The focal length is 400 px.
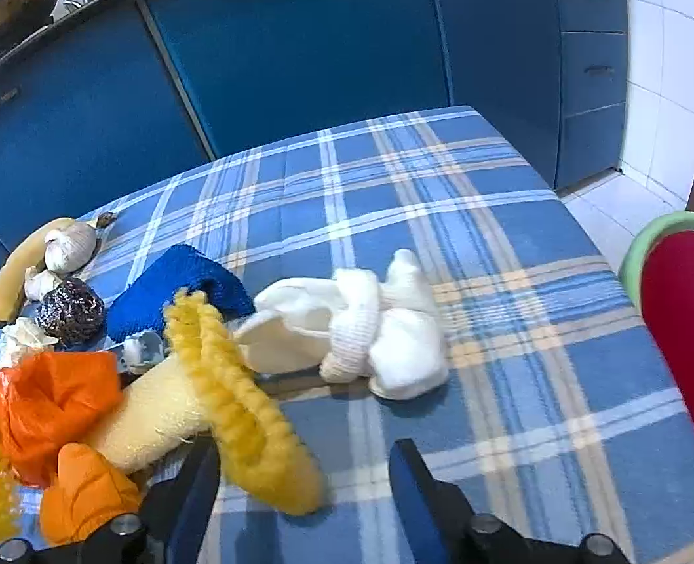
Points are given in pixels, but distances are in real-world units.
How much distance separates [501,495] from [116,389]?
0.164 meters

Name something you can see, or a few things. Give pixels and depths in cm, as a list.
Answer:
- checked tablecloth [438, 204]: 24.4 cm

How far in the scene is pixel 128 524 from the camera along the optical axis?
6.4 cm

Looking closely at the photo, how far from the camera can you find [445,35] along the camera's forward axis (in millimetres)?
642

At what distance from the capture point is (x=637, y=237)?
21.8 centimetres

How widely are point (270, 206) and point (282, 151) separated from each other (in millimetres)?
99

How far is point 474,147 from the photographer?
297 millimetres

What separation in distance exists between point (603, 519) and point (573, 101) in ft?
3.593

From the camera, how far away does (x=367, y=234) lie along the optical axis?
238 mm

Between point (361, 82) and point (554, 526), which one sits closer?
point (554, 526)

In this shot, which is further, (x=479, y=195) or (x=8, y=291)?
(x=8, y=291)

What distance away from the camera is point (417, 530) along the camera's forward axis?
0.268 ft

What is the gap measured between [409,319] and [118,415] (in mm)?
129

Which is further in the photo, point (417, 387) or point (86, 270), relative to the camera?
point (86, 270)

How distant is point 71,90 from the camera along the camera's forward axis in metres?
0.427

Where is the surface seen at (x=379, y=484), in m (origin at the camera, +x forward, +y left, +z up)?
(0.134, -0.013, -0.074)

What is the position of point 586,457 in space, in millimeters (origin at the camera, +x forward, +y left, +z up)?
(123, -94, -62)

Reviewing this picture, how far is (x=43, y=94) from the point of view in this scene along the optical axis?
1.330ft
